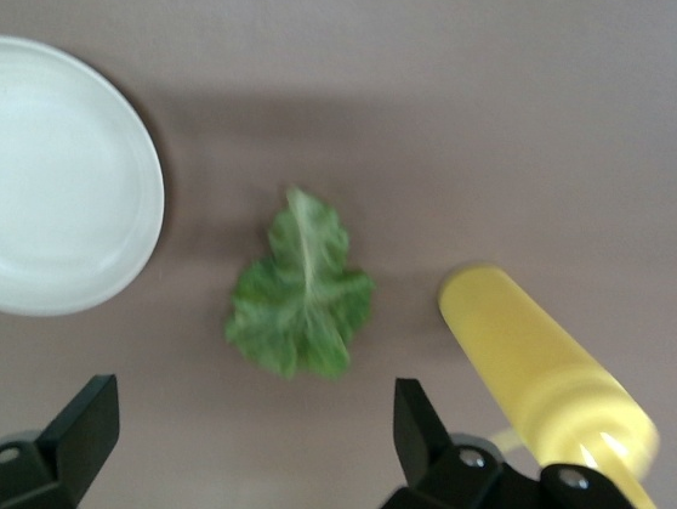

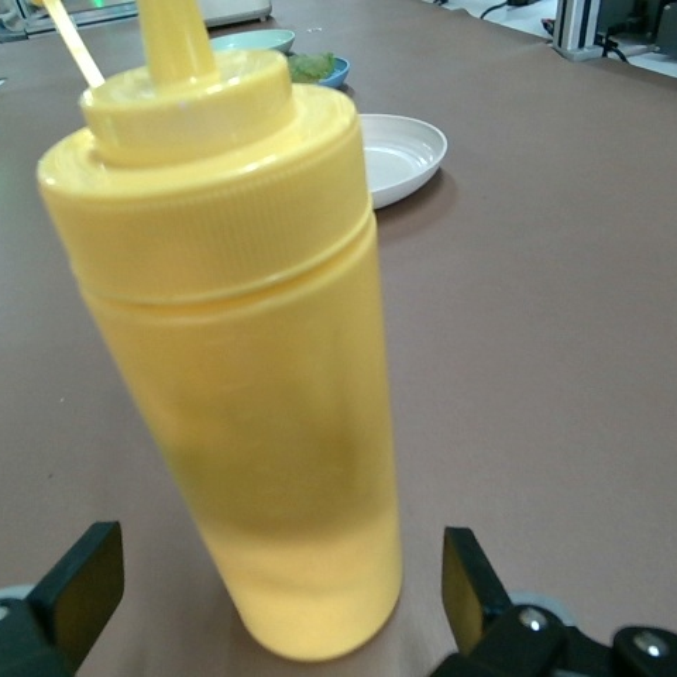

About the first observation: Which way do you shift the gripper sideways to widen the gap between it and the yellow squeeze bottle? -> left
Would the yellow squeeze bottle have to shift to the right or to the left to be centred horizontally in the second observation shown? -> right
